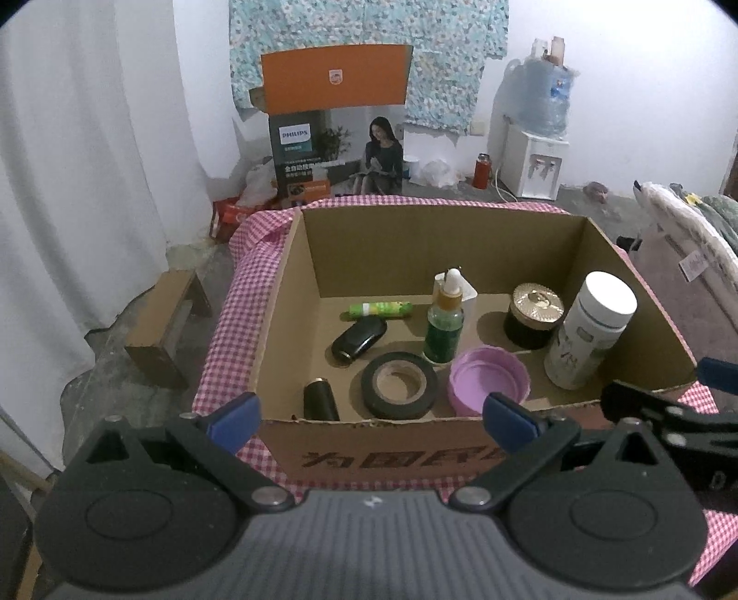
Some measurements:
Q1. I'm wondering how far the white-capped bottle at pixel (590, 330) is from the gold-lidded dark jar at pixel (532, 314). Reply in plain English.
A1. The distance of the gold-lidded dark jar at pixel (532, 314) from the white-capped bottle at pixel (590, 330) is about 7.5 cm.

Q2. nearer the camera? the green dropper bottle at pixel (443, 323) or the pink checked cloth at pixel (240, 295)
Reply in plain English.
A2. Of the green dropper bottle at pixel (443, 323) and the pink checked cloth at pixel (240, 295), the one in front from the camera's view is the green dropper bottle.

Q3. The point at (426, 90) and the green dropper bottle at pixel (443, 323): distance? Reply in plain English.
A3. The 3D distance between the point at (426, 90) and the green dropper bottle at pixel (443, 323) comes to 160.3 cm.

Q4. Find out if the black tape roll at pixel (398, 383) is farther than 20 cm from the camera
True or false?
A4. True

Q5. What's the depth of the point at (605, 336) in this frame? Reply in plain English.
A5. Relative to the camera, the point at (605, 336) sits at a depth of 23.1 cm.

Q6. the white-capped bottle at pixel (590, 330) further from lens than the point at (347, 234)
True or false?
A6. False

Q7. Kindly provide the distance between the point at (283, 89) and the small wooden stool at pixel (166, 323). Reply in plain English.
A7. The small wooden stool at pixel (166, 323) lies at a distance from the point at (283, 89) of about 74.5 cm.

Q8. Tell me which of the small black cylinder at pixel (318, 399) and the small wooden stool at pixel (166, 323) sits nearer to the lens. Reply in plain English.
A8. Between the small wooden stool at pixel (166, 323) and the small black cylinder at pixel (318, 399), the nearer to the camera turns out to be the small black cylinder.

